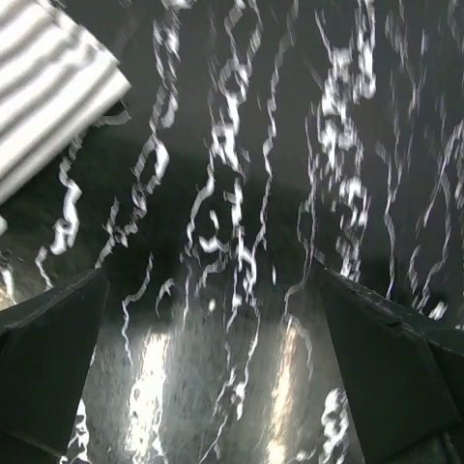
**Question:** Does the striped cloth near (8, 77) lie left or right of the jaws? Answer in a sentence.
**Answer:** For alignment with the striped cloth near (8, 77), the direction of travel is left.

**Question:** Given the gripper's current pointing direction, how far ahead of the fingertips is the striped cloth near (8, 77)? Answer in a sentence.
**Answer:** The striped cloth near (8, 77) lies ahead of the gripper tips, along the gripper axis, by 14.7 centimeters.

